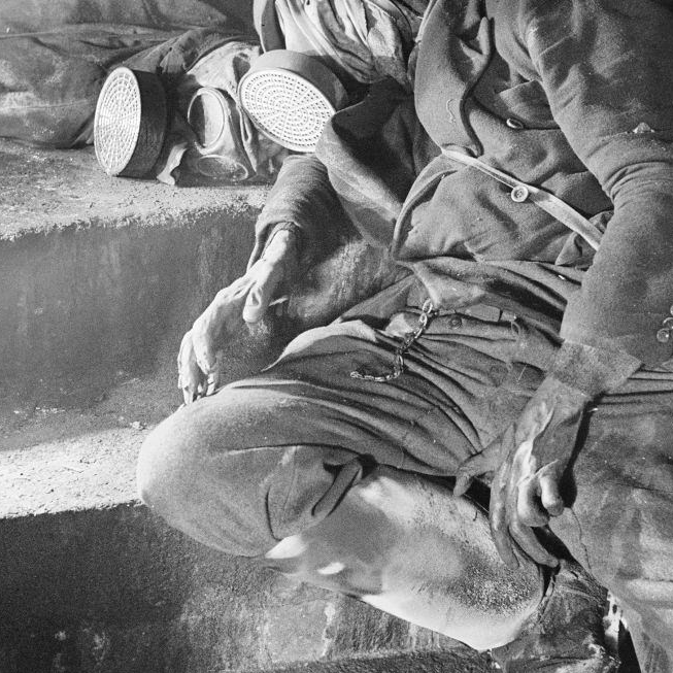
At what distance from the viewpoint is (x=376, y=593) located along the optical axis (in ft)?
7.90

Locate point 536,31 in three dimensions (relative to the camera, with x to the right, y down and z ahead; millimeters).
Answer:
(447, -682, 2103)

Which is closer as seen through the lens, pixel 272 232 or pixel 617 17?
pixel 617 17

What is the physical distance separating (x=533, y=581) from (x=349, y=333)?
79cm

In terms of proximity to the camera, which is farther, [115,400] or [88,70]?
[88,70]

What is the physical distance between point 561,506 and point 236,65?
7.37 ft

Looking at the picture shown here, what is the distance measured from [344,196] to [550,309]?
74 cm

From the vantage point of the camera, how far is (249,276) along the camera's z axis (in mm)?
2520

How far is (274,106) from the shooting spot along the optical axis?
3093mm

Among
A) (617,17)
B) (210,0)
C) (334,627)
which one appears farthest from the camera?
(210,0)

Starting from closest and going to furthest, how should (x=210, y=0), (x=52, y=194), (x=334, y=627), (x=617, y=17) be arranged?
(x=617, y=17) < (x=334, y=627) < (x=52, y=194) < (x=210, y=0)

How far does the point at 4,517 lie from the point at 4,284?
91 centimetres

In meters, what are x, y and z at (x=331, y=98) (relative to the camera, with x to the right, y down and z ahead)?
(-0.02, -0.74, 2.92)

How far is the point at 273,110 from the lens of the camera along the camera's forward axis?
3117 mm

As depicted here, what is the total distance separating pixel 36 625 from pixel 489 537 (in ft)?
3.85

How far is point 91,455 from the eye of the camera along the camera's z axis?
8.79 ft

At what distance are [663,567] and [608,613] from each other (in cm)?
54

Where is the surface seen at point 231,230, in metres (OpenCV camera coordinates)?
(-0.37, -0.37, 3.27)

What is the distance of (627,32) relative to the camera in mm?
2069

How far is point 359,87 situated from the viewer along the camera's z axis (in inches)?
118

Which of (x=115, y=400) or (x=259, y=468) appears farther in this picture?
(x=115, y=400)

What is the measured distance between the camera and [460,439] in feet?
7.72

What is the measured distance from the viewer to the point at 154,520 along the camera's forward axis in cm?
241
